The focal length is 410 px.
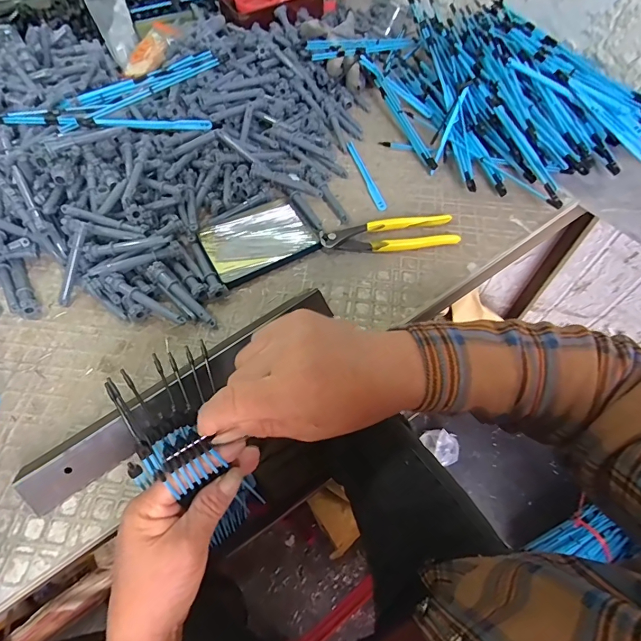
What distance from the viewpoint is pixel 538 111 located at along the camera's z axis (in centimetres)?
55.1

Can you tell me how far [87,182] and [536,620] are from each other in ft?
1.961

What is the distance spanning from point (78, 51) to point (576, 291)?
3.246 ft

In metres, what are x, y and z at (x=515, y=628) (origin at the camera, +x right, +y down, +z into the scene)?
(0.114, 0.180, 0.240)

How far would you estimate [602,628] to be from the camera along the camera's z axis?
0.204 meters

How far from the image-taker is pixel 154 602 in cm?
24.4

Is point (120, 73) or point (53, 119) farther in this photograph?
point (120, 73)

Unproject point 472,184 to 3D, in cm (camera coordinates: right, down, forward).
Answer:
(19.7, -17.7, 53.2)

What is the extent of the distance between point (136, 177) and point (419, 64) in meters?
0.471

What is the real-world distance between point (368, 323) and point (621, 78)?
1.744ft

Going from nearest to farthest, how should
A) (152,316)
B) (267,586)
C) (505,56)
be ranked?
(152,316) → (505,56) → (267,586)

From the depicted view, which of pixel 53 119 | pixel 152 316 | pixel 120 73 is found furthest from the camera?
pixel 120 73

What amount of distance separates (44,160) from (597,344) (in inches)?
23.72

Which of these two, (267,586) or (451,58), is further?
(267,586)

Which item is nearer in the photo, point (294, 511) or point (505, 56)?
point (505, 56)

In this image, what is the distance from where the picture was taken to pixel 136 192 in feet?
1.638

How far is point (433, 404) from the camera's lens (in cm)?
25.7

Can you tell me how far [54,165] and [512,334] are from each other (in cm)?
53.4

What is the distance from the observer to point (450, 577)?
0.415 metres

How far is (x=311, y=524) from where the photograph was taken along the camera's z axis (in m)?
1.005

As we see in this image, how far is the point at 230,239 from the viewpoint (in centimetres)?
51.1

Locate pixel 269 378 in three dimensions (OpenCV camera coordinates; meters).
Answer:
(-0.027, 0.031, 0.219)

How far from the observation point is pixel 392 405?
0.799 feet
